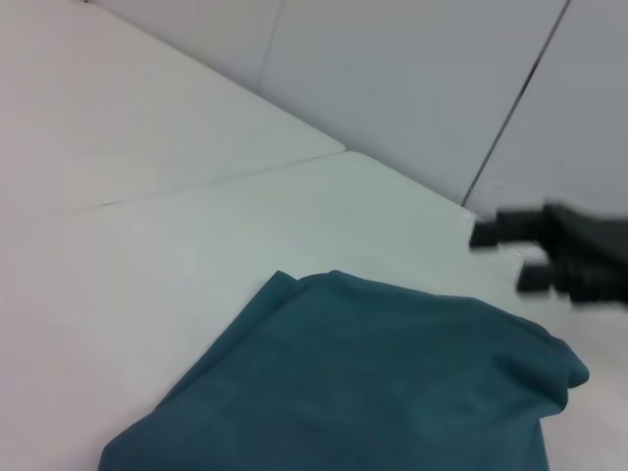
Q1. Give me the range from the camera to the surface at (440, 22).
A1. 78.6 centimeters.

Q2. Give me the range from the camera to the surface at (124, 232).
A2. 47.3 centimeters.

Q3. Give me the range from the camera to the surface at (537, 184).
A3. 78.1 centimeters.

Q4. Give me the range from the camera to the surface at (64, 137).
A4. 57.9 centimeters.

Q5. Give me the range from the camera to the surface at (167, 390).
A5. 34.8 centimeters.

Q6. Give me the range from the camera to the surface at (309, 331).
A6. 44.1 centimeters.

